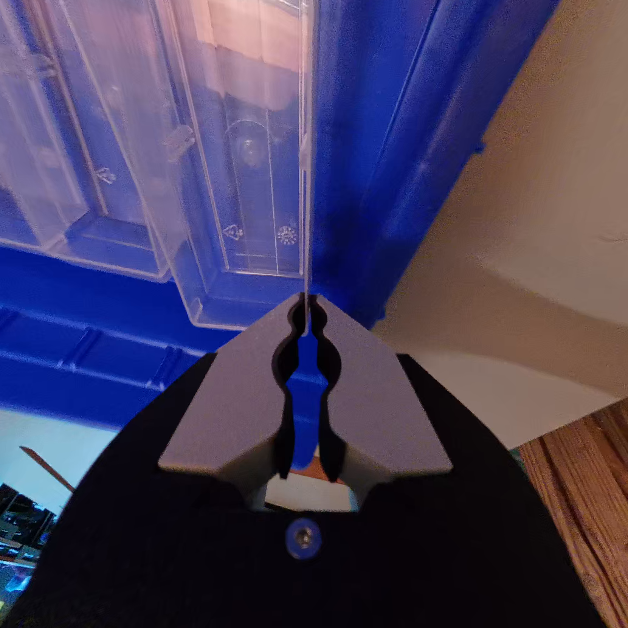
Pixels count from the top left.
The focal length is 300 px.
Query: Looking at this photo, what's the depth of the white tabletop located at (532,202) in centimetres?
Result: The distance from the camera to the white tabletop located at (532,202) is 15.1 centimetres.
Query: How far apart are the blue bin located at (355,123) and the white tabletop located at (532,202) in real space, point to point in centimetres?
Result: The actual distance between the blue bin located at (355,123) and the white tabletop located at (532,202) is close to 9.2 centimetres.
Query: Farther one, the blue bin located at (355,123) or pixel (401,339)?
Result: Of the blue bin located at (355,123) and pixel (401,339), the one farther from the camera is pixel (401,339).
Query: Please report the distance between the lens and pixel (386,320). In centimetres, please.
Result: The z-distance from the camera to pixel (386,320) is 21.6 centimetres.
